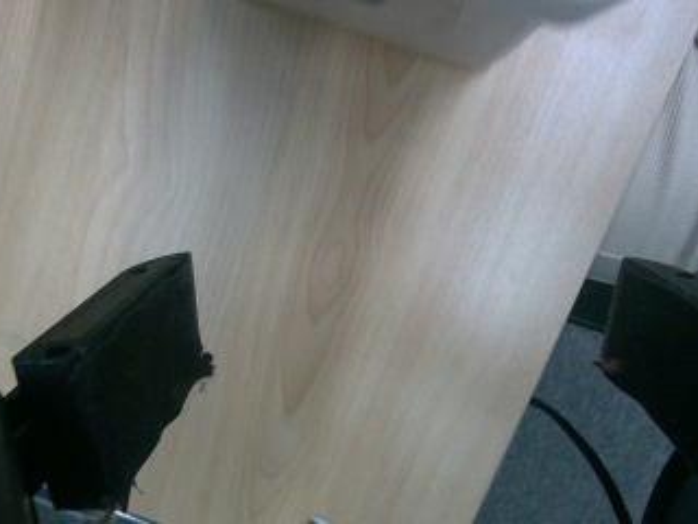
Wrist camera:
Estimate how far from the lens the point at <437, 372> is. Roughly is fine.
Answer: About 26 cm.
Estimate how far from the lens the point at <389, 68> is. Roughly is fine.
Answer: About 23 cm.
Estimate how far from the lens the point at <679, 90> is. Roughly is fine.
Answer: About 26 cm.
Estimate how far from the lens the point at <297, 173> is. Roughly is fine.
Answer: About 25 cm.
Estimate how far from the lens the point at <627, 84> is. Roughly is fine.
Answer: About 22 cm.
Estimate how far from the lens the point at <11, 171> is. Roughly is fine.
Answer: About 26 cm.
